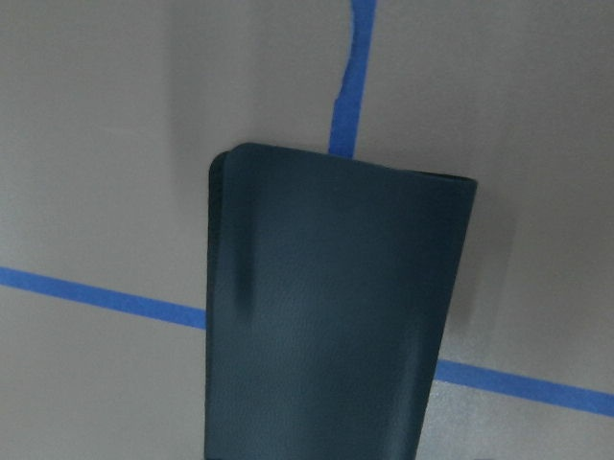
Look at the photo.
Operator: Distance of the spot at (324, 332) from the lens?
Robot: 0.183 m.
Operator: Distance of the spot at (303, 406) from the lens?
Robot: 0.195 m.
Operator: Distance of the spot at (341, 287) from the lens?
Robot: 0.177 m.
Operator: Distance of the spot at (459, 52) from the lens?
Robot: 0.154 m.
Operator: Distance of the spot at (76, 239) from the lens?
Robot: 0.207 m.
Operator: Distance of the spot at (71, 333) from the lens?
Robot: 0.223 m.
